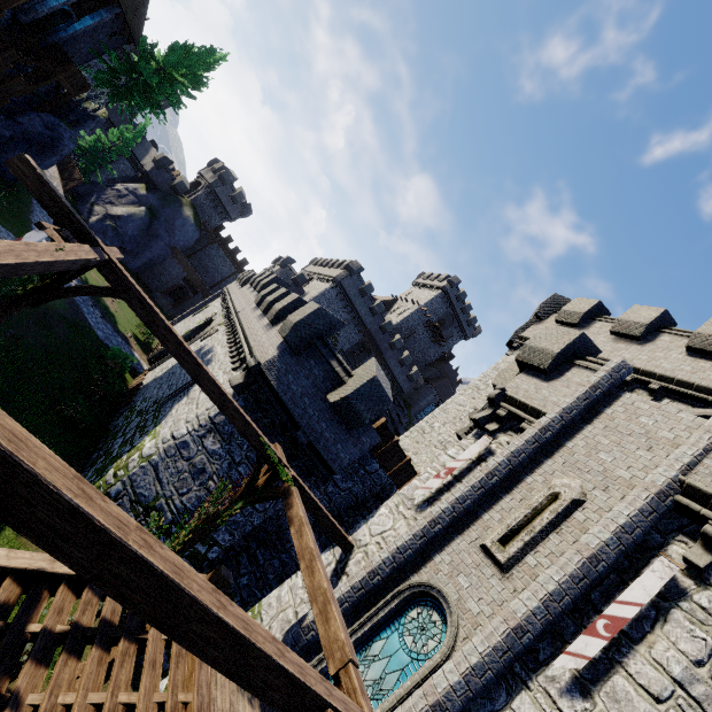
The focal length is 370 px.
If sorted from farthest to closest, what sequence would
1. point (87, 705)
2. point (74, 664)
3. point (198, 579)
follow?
point (74, 664), point (87, 705), point (198, 579)

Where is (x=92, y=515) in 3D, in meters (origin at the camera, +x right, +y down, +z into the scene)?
(-1.68, 1.01, 2.38)

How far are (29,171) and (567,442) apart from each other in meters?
12.9

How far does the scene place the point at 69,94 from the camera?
2519 centimetres

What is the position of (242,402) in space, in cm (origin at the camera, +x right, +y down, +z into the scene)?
(-422, 173, 1380)

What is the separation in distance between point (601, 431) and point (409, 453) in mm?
9244

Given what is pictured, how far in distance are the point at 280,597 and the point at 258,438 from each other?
5.25 metres

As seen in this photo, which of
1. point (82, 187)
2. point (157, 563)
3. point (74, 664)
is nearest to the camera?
point (157, 563)

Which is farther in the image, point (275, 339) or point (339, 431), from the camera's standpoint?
point (275, 339)

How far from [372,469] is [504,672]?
892cm

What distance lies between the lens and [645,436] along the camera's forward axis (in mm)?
8957

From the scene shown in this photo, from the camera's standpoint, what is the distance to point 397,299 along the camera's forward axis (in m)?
65.9

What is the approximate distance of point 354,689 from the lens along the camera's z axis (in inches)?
180

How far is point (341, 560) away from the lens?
1053 centimetres

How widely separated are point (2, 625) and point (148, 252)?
4707cm

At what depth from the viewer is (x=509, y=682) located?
263 inches

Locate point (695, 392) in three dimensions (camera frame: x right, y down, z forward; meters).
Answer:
(11.80, 1.26, 12.68)

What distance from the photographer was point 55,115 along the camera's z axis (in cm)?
2701

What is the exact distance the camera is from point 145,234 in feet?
144

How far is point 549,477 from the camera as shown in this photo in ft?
30.7

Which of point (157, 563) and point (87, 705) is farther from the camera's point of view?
point (87, 705)

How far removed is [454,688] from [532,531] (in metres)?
3.48

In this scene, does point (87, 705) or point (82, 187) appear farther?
point (82, 187)
